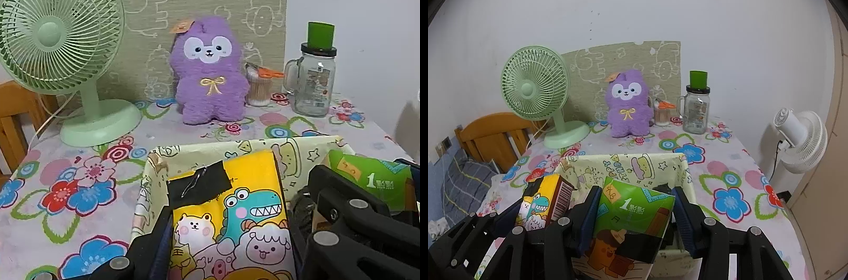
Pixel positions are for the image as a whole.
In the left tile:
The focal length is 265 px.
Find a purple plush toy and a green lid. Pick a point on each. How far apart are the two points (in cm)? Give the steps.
Purple plush toy: at (207, 68), depth ≈ 46.3 cm
Green lid: at (321, 36), depth ≈ 43.9 cm
Difference in the image plane ≈ 22.0 cm
Depth difference = 46.3 - 43.9 = 2.4 cm
Straight-line distance = √(difference in the image plane² + depth difference²) = √(22.0² + 2.4²) = 22.1 cm
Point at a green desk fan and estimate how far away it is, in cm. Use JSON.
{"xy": [63, 47], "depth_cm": 30.1}
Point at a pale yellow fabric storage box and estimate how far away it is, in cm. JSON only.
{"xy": [222, 148], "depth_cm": 24.6}
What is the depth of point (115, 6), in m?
0.314
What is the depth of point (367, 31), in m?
0.574
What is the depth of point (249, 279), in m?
0.079
